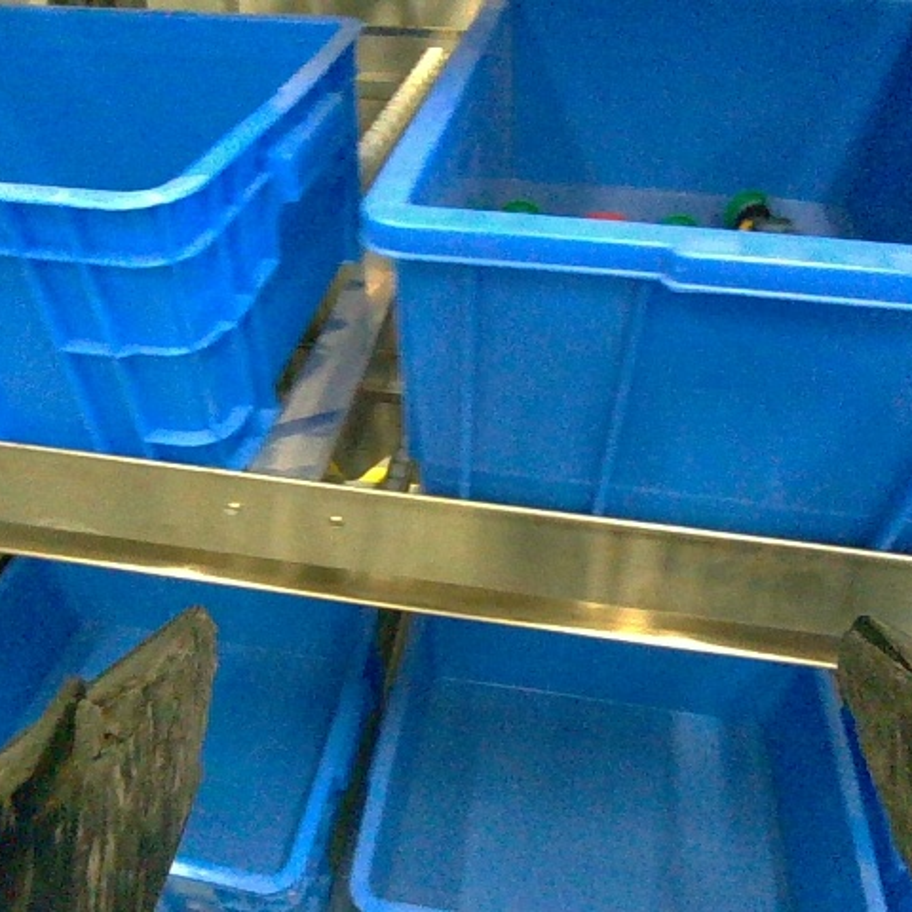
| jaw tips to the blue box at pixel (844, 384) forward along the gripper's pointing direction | 20.4 cm |
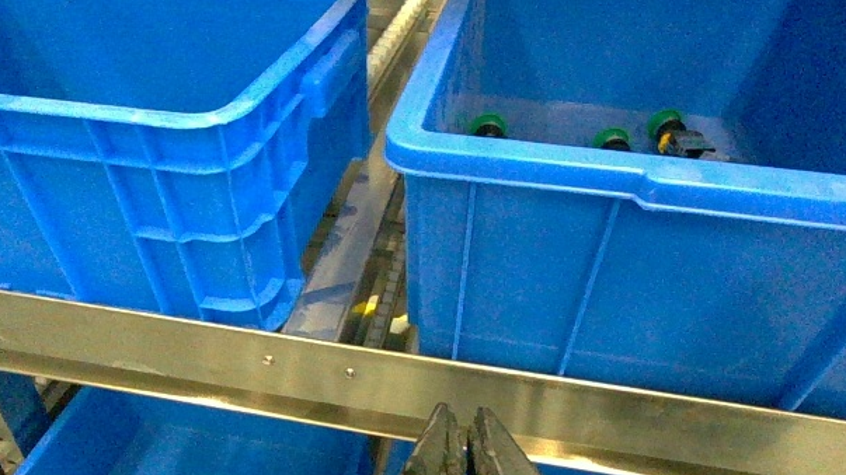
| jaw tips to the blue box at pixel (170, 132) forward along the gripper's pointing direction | 21.0 cm |
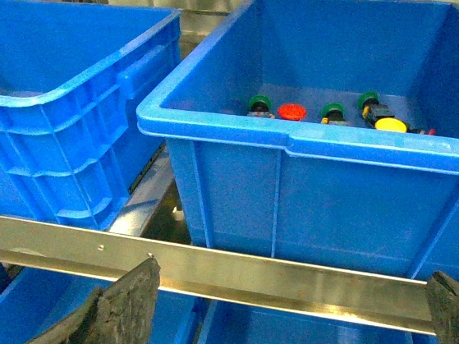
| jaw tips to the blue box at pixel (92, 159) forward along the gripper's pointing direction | 22.8 cm |
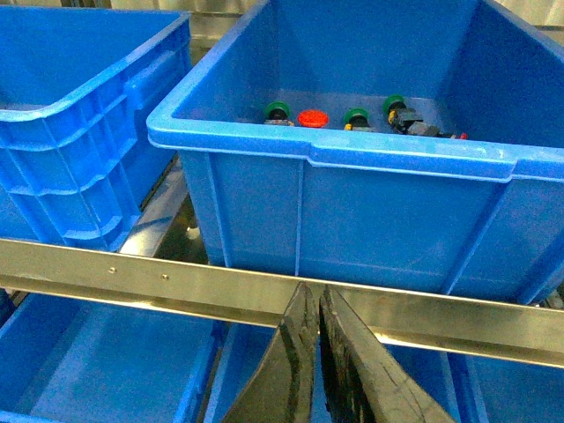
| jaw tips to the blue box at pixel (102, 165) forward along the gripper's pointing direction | 24.0 cm |
